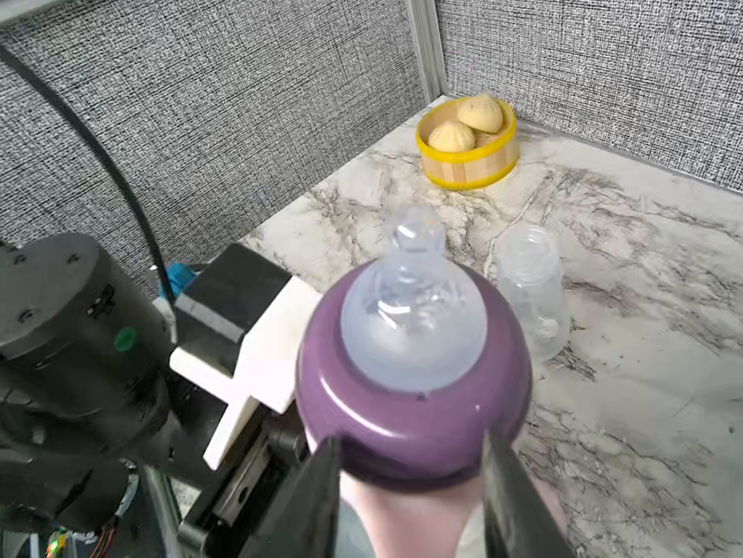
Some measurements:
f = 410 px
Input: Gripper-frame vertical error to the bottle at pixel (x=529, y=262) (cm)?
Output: 9.8 centimeters down.
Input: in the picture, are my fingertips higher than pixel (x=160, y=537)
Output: Yes.
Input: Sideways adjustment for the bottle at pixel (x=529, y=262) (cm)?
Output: 10.2 centimeters right.
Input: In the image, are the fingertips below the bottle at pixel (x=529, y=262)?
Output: Yes.
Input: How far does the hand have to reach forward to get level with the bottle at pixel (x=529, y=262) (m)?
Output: 0.247 meters.
